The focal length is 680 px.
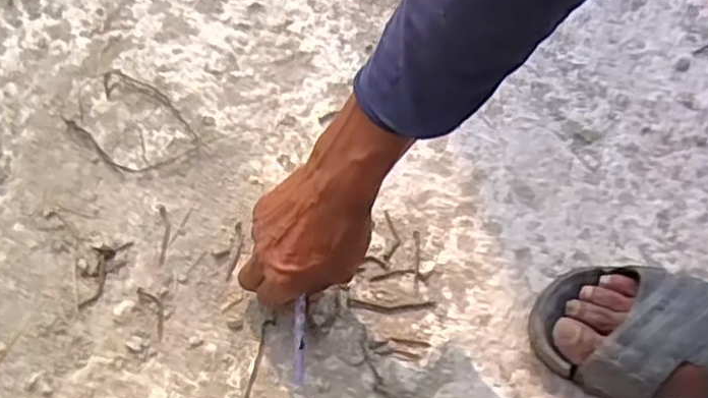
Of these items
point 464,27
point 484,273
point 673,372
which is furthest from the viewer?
point 484,273

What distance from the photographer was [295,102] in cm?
62.3

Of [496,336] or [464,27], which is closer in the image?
[464,27]

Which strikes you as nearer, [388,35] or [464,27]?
[464,27]

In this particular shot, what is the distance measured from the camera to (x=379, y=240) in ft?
1.857

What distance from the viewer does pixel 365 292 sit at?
0.543 m

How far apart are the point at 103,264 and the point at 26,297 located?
62mm

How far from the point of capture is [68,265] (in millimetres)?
543

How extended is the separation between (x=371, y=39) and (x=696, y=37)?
0.331m

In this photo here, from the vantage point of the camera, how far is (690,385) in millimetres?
485

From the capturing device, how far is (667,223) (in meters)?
0.597

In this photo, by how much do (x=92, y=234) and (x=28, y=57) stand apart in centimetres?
19.2

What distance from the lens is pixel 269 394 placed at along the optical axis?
1.637 ft

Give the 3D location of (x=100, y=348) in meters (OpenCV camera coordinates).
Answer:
(-0.194, 0.114, 0.512)

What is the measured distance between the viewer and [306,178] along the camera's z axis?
0.457 meters

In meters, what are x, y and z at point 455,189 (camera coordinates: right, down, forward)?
(0.087, -0.008, 0.593)

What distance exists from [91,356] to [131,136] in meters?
0.192

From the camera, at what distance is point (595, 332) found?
51.2 cm

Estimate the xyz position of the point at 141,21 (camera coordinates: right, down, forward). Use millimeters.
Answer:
(-201, -168, 646)

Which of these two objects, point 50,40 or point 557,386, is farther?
point 50,40

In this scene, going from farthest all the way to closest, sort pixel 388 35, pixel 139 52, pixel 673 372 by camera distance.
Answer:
pixel 139 52, pixel 673 372, pixel 388 35

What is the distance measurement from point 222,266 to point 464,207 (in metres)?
0.210

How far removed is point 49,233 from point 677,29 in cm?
63.0
